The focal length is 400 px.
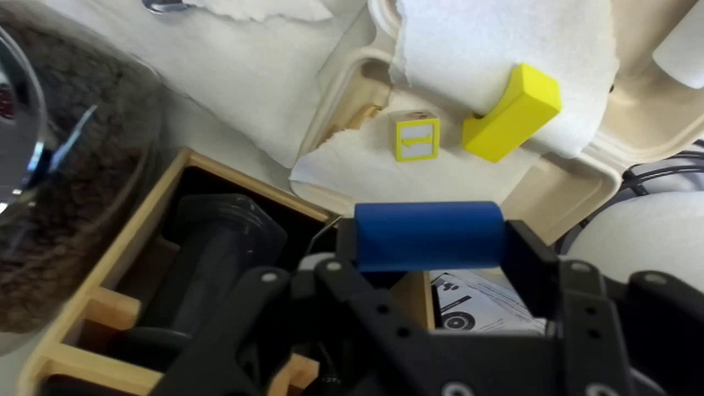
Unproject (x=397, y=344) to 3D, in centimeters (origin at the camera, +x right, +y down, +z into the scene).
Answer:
(0.9, 3.0, 8.3)

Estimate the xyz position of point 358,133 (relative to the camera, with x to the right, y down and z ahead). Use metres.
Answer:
(0.003, -0.050, 0.306)

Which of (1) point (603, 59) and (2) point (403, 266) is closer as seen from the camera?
(2) point (403, 266)

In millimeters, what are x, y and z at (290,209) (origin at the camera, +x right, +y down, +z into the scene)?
(-61, 10, 380)

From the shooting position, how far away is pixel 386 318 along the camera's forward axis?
91 mm

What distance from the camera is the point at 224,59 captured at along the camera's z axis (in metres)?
0.292

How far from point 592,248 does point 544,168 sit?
73 millimetres

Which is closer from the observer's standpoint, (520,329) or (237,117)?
(237,117)

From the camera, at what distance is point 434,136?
0.284m

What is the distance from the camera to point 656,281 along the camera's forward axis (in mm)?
113

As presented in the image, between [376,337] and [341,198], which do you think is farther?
[341,198]

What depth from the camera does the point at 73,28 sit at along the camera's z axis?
0.939 feet

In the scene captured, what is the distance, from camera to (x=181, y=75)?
302mm

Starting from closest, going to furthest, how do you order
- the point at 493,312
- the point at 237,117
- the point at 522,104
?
the point at 522,104
the point at 237,117
the point at 493,312

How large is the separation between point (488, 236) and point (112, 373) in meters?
0.202

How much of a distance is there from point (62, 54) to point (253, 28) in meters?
0.135

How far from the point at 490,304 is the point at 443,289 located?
0.060 metres

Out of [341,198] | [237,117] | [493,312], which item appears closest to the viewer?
[237,117]

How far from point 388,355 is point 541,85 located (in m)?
0.225

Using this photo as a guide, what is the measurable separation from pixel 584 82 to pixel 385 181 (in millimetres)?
160

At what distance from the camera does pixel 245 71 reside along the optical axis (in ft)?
0.970

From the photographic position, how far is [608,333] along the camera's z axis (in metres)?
0.087

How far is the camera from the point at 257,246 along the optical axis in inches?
13.72
